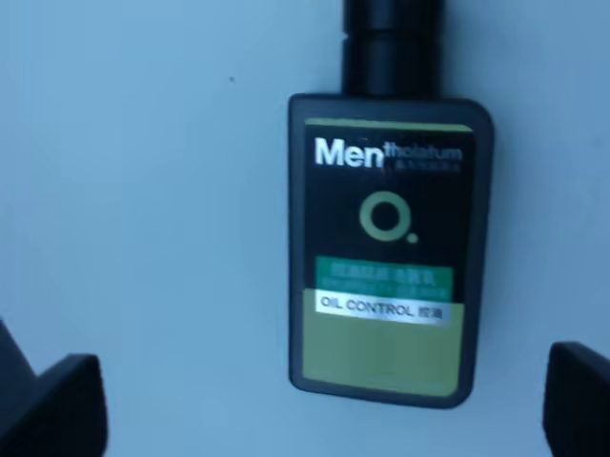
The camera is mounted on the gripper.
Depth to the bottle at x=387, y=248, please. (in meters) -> Depth: 0.176 meters.
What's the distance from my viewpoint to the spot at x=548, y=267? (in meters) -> I'd estimate 0.203 meters.
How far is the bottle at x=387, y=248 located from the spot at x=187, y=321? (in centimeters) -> 10.7 centimeters or so.
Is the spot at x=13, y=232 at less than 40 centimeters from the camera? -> Yes.
